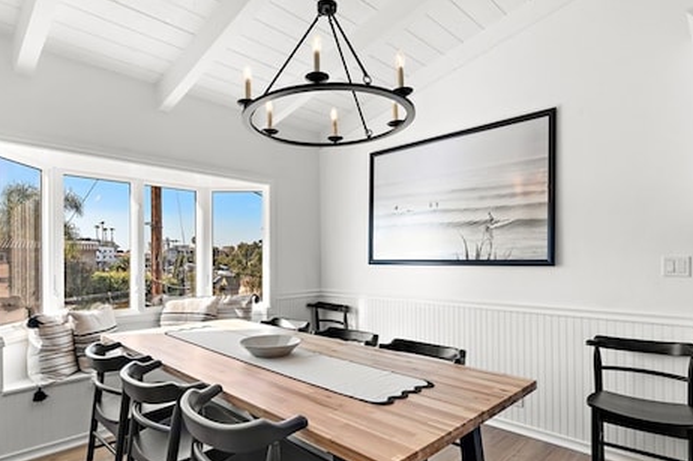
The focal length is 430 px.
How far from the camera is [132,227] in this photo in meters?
3.63

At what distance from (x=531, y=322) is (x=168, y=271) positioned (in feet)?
9.88

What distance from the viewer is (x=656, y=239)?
8.72 feet

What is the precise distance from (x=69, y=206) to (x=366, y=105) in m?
2.69

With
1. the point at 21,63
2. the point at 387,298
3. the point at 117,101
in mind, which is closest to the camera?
the point at 21,63

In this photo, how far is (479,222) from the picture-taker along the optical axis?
337 cm

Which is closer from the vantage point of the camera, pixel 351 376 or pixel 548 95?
pixel 351 376

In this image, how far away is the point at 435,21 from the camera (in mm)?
3231

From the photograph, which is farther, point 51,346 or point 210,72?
point 210,72

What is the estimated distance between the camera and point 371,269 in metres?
4.14

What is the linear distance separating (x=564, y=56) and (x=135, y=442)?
3.38 m

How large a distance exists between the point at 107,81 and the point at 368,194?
91.5 inches

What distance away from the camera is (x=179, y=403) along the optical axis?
1.45 m

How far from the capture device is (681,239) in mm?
2572

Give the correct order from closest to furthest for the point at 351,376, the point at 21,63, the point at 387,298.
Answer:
the point at 351,376 → the point at 21,63 → the point at 387,298

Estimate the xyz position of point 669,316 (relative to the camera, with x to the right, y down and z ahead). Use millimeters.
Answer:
(1845, 499, 2588)

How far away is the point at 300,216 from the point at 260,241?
0.48m

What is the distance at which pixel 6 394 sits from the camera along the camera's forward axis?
2.46 m

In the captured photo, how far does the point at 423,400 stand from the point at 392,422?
0.83 feet

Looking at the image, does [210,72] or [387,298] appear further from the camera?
[387,298]

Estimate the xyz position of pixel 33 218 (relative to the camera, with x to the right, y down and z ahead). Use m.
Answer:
(-2.37, -0.09, 3.14)

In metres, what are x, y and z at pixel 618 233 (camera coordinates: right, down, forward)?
(1.66, 0.03, 2.79)

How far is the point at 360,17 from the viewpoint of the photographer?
303 cm
